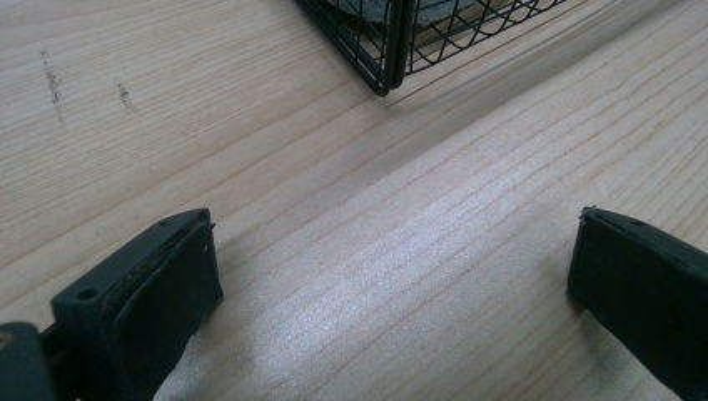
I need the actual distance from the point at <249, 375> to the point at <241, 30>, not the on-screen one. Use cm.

about 12.3 centimeters

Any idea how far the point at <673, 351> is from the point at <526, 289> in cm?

about 3.3 centimeters

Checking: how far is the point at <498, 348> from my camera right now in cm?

about 8.9 centimeters

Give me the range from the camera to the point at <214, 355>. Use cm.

about 8.9 centimeters

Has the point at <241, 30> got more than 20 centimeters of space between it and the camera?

no

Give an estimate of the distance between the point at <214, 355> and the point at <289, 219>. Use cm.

about 4.0 centimeters

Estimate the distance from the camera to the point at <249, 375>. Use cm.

about 8.7 centimeters

